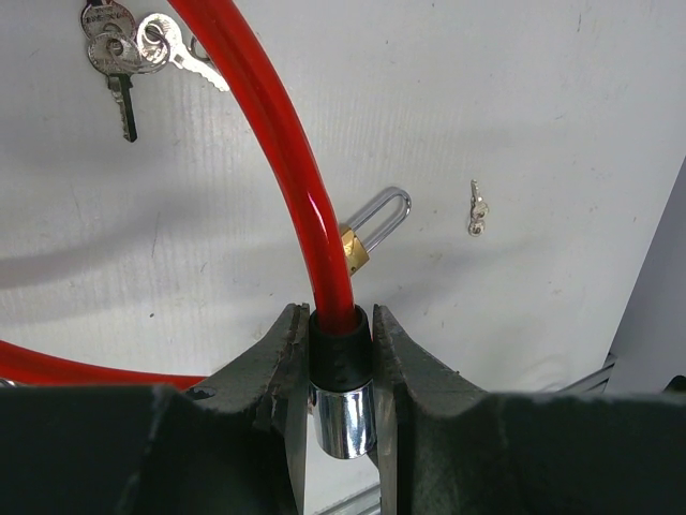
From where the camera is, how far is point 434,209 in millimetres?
308

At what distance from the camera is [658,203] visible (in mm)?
511

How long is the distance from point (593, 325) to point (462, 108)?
1.332 feet

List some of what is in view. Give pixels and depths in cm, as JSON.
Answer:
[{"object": "chrome cylinder", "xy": [343, 422], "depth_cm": 14.5}]

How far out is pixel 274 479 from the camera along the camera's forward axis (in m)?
0.068

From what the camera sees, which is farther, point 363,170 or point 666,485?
point 363,170

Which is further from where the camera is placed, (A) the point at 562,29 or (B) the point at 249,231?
(A) the point at 562,29

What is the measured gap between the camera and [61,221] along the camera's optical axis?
0.185m

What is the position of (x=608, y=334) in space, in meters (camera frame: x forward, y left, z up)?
(0.586, -0.373, -0.102)

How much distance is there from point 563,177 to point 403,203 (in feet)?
0.615

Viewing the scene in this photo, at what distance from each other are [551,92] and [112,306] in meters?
0.342

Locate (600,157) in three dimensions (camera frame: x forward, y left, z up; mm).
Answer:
(401, -248, 101)

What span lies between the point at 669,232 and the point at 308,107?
0.558m

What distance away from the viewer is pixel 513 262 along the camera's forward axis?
0.389 m

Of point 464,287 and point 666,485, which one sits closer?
point 666,485

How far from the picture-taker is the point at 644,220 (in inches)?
19.99

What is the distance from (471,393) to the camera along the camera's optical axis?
7.2 cm

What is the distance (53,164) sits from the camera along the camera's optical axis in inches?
6.90
